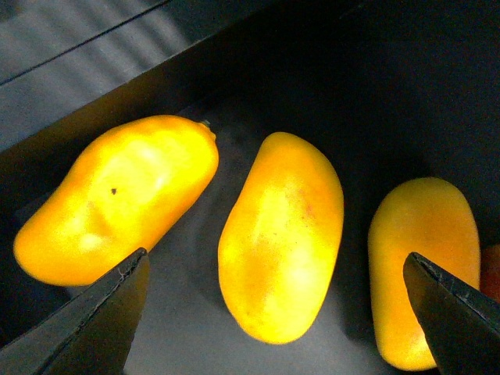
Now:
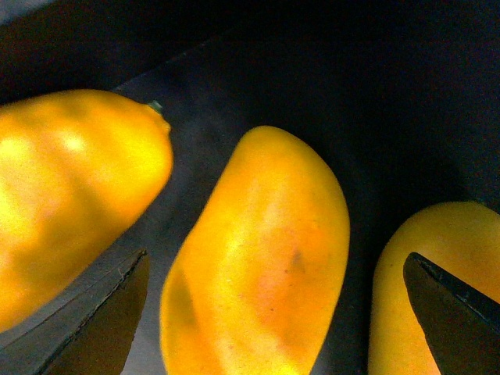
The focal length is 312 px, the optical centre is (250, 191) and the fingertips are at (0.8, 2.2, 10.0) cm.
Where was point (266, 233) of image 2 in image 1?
[287, 193]
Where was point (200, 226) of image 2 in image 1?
[242, 196]
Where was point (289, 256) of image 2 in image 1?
[303, 208]
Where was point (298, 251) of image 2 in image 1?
[309, 205]
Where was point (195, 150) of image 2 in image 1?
[231, 152]
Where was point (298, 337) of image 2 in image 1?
[315, 259]
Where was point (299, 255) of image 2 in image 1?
[310, 207]
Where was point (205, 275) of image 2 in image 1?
[249, 224]
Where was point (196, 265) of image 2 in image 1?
[242, 219]
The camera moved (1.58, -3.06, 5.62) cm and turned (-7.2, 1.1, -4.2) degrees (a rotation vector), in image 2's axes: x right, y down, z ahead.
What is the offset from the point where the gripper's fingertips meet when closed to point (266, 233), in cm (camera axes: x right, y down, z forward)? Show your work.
In image 1: (287, 193)
Lens distortion: small
With the camera's turn undone = (287, 193) rotated by (7.2, -1.1, 4.2) degrees = (282, 156)
Shift in y = 156 - 233 = -77 px
Pixels from centre = 156 - 191 = -35 px
Depth = (focal length * move down - pixels from centre * move ahead) / shift = (312 * (-3.06) - (-35) * 5.62) / (-77) = (-954.72 - (-196.7)) / (-77) = -758.02 / (-77) = 9.8 cm
Right of the camera = (x - centre x) * depth / focal length = (266 - 250) * 9.8 / 312 = 0.5 cm
Down from the camera = (y - centre y) * depth / focal length = (233 - 191) * 9.8 / 312 = 1.3 cm
Offset = (right, down, depth) - fingertips = (0.5, 1.3, 9.8) - (0.8, 2.2, 10.0) = (-0.3, -0.9, -0.2) cm
If I closed now, would that point be between the fingertips? yes
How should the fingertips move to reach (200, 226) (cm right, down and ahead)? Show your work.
In image 1: (242, 196)
Lens distortion: small
With the camera's turn undone = (242, 196) rotated by (7.2, -1.1, 4.2) degrees = (237, 156)
Shift in y = 156 - 226 = -70 px
Pixels from centre = 156 - 191 = -35 px
Depth = (focal length * move down - pixels from centre * move ahead) / shift = (312 * (-3.06) - (-35) * 5.62) / (-70) = (-954.72 - (-196.7)) / (-70) = -758.02 / (-70) = 10.8 cm
Right of the camera = (x - centre x) * depth / focal length = (200 - 250) * 10.8 / 312 = -1.7 cm
Down from the camera = (y - centre y) * depth / focal length = (226 - 191) * 10.8 / 312 = 1.2 cm
Offset = (right, down, depth) - fingertips = (-1.7, 1.2, 10.8) - (0.8, 2.2, 10.0) = (-2.5, -1.0, 0.8) cm
If I closed now, would that point be between the fingertips? maybe
